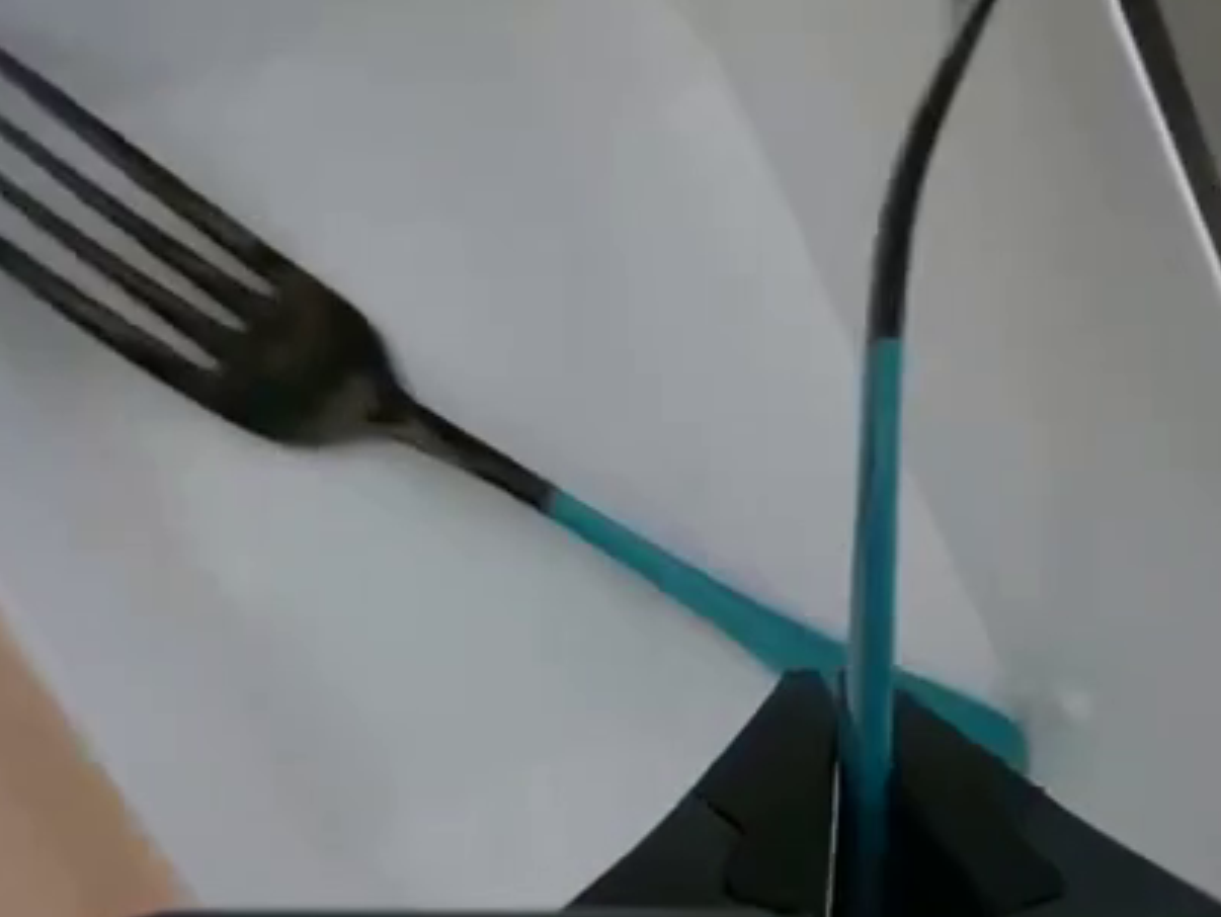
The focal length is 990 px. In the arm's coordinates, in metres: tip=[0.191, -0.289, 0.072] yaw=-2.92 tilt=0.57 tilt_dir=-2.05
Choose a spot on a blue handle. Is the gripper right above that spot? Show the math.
Blue handle: pixel (760, 627)
Going straight down, the gripper lands at: (653, 662)
Offset right in the picture ≈ 0.020 m
Offset up in the picture ≈ 0.006 m
Picture right, in the arm's axes = (cos(yaw), sin(yaw)) = (cos(-2.92), sin(-2.92)) = (-0.976, -0.220)
Picture up, in the arm's axes = (-sin(yaw), cos(yaw)) = (0.220, -0.976)
Move = offset right · picture right + offset up · picture up = 0.020 · (-0.976, -0.220) + 0.006 · (0.220, -0.976) = (-0.018, -0.010) m
New position = tip + move = (0.191, -0.289) + (-0.018, -0.010) = (0.173, -0.299) m
Length of the move = √((-0.018)² + (-0.010)²) = 0.021 m
Lined up (within 0.02 m)? 0.021 ≥ 0.02, so no
